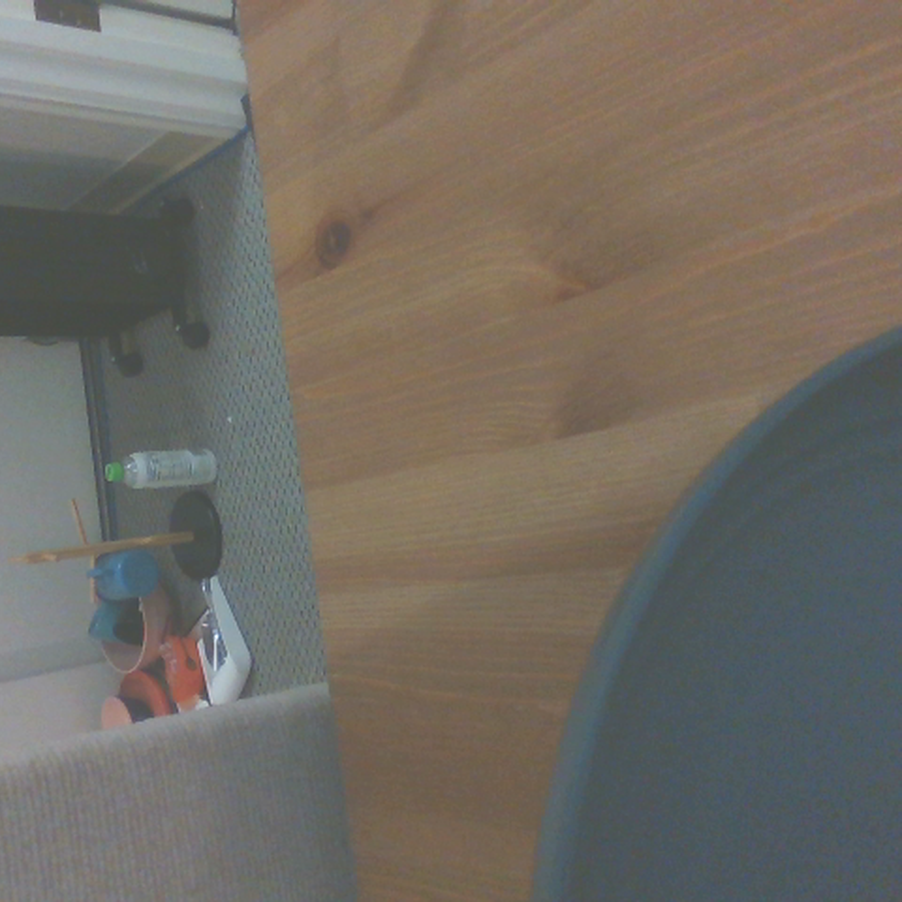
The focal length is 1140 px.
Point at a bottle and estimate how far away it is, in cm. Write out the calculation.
Position in the image: (160, 470)
Opposite edges: (105, 473), (216, 466)
Span in the image = sqrt((216 - 105)^2 + (473 - 466)^2) = 111 px
Real span: about 15.5 cm
Distance = focal length * real span / span in the image = 1140 * 15.5 / 111 = 159.2 cm
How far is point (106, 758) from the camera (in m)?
0.440
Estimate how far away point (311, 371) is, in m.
0.478
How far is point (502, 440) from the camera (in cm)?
39.4
